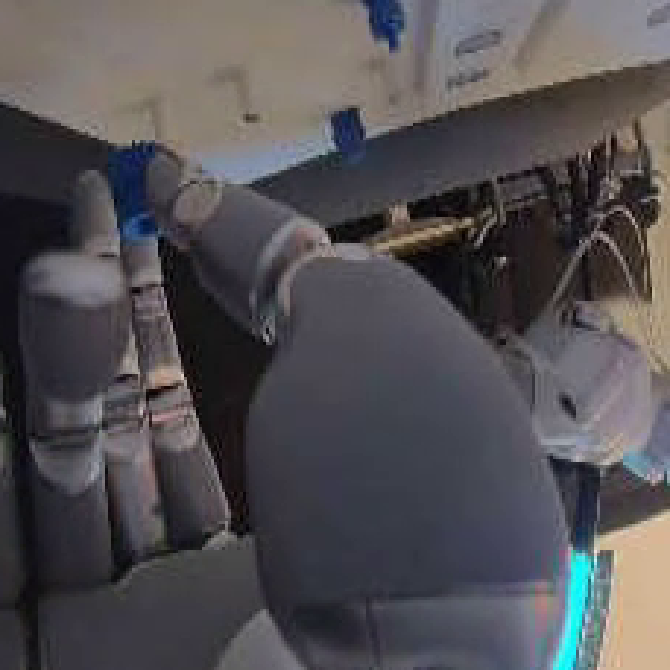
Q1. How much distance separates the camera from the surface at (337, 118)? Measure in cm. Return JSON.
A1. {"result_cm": 22.9}

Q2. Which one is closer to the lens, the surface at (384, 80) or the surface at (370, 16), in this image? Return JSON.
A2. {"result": "surface at (370, 16)"}

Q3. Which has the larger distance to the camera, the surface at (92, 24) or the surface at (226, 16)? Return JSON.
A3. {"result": "surface at (226, 16)"}

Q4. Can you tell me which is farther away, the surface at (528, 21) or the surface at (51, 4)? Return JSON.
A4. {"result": "surface at (528, 21)"}

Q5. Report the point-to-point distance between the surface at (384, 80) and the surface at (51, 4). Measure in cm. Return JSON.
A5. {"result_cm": 17.3}

